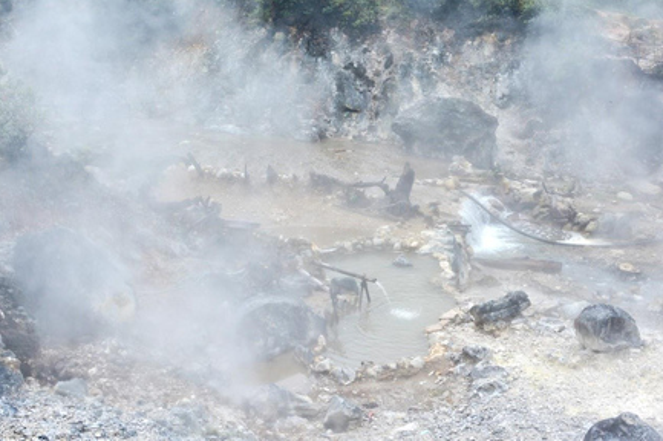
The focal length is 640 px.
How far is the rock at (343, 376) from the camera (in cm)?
804.7
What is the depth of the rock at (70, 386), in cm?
652.9
